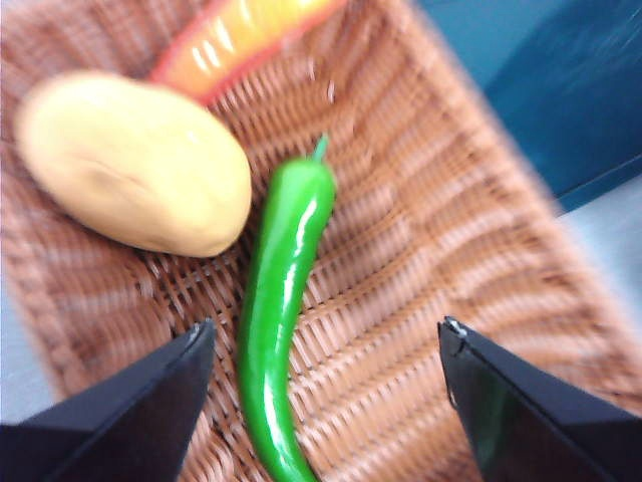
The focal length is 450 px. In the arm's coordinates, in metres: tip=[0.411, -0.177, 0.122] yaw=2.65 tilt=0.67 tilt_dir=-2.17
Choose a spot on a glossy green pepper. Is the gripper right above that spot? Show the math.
Glossy green pepper: at (282, 302)
Going straight down, the gripper lands at: (313, 355)
Offset right in the image ≈ -0.015 m
Offset up in the image ≈ 0.022 m
Image right, in the arm's axes = (cos(yaw), sin(yaw)) = (cos(2.65), sin(2.65)) = (-0.882, 0.472)
Image up, in the arm's axes = (-sin(yaw), cos(yaw)) = (-0.472, -0.882)
Move = offset right × image right + offset up × image up = -0.015 × (-0.882, 0.472) + 0.022 × (-0.472, -0.882) = (0.003, -0.026) m
Goal = tip + move = (0.411, -0.177) + (0.003, -0.026) = (0.414, -0.203) m
Length of the move = √(0.003² + (-0.026)²) = 0.026 m
Lined up (within 0.02 m)? 0.026 ≥ 0.02, so no
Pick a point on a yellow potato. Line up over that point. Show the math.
Yellow potato: at (131, 166)
Going straight down, the gripper lands at: (313, 355)
Offset right in the image ≈ -0.074 m
Offset up in the image ≈ 0.068 m
Image right, in the arm's axes = (cos(yaw), sin(yaw)) = (cos(2.65), sin(2.65)) = (-0.882, 0.472)
Image up, in the arm's axes = (-sin(yaw), cos(yaw)) = (-0.472, -0.882)
Move = offset right × image right + offset up × image up = -0.074 × (-0.882, 0.472) + 0.068 × (-0.472, -0.882) = (0.033, -0.095) m
Goal = tip + move = (0.411, -0.177) + (0.033, -0.095) = (0.444, -0.272) m
Length of the move = √(0.033² + (-0.095)²) = 0.101 m
Lined up already (within 0.02 m)? 0.101 ≥ 0.02, so no
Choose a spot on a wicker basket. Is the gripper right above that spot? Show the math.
Wicker basket: at (421, 252)
Going straight down, the gripper lands at: (313, 355)
Offset right in the image ≈ 0.058 m
Offset up in the image ≈ 0.054 m
Image right, in the arm's axes = (cos(yaw), sin(yaw)) = (cos(2.65), sin(2.65)) = (-0.882, 0.472)
Image up, in the arm's axes = (-sin(yaw), cos(yaw)) = (-0.472, -0.882)
Move = offset right × image right + offset up × image up = 0.058 × (-0.882, 0.472) + 0.054 × (-0.472, -0.882) = (-0.077, -0.020) m
Goal = tip + move = (0.411, -0.177) + (-0.077, -0.020) = (0.334, -0.197) m
Length of the move = √((-0.077)² + (-0.020)²) = 0.080 m
Lined up (within 0.02 m)? 0.080 ≥ 0.02, so no
